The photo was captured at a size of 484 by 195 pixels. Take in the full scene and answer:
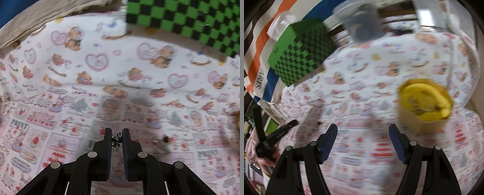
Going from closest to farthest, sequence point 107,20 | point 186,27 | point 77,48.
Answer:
point 186,27
point 107,20
point 77,48

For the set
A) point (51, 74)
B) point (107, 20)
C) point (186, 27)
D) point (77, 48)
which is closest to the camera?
point (186, 27)

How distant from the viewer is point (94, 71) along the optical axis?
0.183 m

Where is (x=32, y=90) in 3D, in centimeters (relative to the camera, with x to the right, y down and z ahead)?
(-20.3, -1.8, 22.2)

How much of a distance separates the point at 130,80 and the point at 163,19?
0.350ft

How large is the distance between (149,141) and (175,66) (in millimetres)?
117

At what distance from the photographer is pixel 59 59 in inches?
6.77

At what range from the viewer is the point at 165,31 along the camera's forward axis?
0.426ft

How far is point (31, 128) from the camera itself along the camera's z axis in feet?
0.516

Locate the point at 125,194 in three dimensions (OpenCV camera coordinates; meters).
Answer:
(0.007, 0.112, 0.106)

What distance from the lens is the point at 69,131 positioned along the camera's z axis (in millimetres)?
161

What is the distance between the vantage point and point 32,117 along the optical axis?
0.171 meters

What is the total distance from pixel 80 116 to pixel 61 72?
86 millimetres

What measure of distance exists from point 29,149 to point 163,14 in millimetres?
248

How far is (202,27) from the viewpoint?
97 millimetres

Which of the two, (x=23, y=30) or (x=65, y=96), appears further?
(x=65, y=96)

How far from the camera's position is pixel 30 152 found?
12.7cm

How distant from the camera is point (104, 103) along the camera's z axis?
210 millimetres

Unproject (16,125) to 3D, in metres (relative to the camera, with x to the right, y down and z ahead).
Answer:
(-0.194, 0.051, 0.156)

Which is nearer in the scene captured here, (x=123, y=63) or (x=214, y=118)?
(x=123, y=63)

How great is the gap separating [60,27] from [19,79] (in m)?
0.171

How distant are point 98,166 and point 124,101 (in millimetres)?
156

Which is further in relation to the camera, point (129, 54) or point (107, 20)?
point (129, 54)
